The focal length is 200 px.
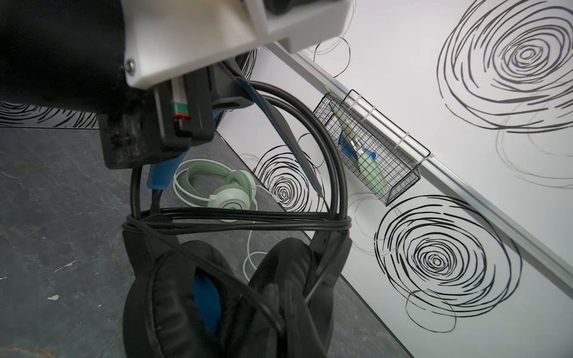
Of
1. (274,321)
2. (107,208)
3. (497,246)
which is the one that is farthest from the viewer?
(497,246)

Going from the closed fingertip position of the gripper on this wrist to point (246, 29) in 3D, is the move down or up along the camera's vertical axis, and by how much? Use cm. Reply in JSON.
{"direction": "up", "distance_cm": 9.9}

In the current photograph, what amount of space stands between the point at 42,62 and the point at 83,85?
12 mm

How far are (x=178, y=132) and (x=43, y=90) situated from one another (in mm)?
49

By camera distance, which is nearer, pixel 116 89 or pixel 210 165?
pixel 116 89

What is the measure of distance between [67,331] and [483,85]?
86.7 cm

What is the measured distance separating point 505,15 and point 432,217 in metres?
0.446

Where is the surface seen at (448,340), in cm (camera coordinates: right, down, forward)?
(47.7, 43.3, 56.6)

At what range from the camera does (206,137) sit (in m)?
0.102

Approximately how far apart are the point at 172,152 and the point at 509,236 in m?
0.679

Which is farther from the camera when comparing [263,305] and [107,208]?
[107,208]

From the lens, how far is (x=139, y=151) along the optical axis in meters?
0.095

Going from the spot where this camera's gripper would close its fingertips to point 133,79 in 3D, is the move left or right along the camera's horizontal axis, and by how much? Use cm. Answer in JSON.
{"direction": "left", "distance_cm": 5.7}

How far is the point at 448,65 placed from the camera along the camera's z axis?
48.1 cm

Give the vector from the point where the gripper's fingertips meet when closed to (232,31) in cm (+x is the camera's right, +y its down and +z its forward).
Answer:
(-1.6, -9.9, -2.3)

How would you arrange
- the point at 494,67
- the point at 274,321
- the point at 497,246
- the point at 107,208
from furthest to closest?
the point at 497,246 → the point at 494,67 → the point at 107,208 → the point at 274,321

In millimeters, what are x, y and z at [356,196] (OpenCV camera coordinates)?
(250, 58, 651)

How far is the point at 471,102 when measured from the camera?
47.0cm

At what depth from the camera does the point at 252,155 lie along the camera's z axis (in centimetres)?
84.5

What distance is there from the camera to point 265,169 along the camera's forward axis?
0.821m

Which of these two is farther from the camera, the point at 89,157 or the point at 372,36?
the point at 372,36

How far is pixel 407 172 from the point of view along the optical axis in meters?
0.539

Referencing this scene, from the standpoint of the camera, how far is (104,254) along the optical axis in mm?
351

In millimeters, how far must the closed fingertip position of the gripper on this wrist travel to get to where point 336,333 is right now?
534

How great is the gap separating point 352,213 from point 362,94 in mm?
350

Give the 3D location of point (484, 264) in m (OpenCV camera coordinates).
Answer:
(0.517, 0.205, 0.504)

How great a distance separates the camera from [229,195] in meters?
0.500
